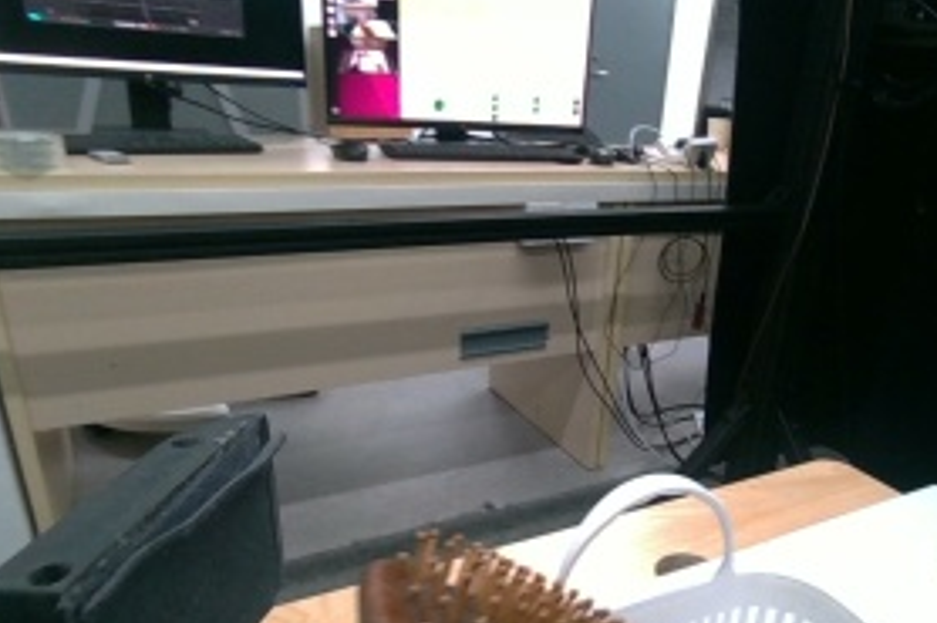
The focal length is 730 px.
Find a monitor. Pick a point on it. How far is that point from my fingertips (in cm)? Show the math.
Where the fingertips would meet: pixel (600, 446), depth ~ 11.4 cm
Monitor: pixel (453, 65), depth ~ 163.1 cm
Forward = object depth - fingertip depth = 163.1 - 11.4 = 151.7 cm
Right of the fingertips ~ -19.9 cm
Down from the fingertips ~ -75.1 cm
Straight-line distance = sqrt(forward**2 + right**2 + down**2) = sqrt(151.7**2 + (-19.9)**2 + (-75.1)**2) = 170.4 cm
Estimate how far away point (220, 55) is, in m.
1.46
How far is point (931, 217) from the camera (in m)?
1.40
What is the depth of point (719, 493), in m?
0.61
